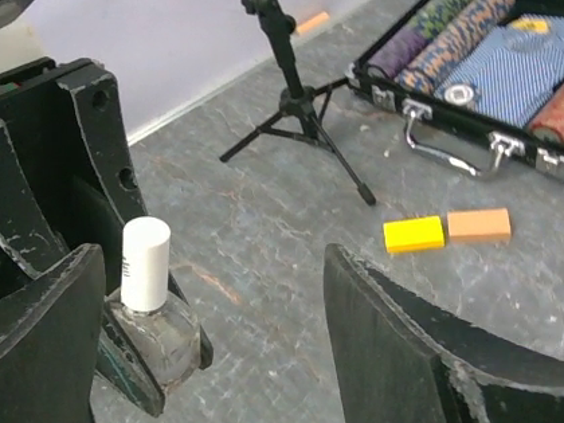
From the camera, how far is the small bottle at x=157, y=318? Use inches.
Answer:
8.3 inches, roughly.
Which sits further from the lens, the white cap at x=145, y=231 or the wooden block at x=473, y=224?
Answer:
My answer is the wooden block.
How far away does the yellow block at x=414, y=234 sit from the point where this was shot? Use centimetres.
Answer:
Its depth is about 52.0 centimetres.
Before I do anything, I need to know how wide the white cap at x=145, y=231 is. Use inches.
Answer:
I'd put it at 0.6 inches.
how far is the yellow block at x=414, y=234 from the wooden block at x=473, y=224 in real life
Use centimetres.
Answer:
Straight line: 5.0 centimetres.
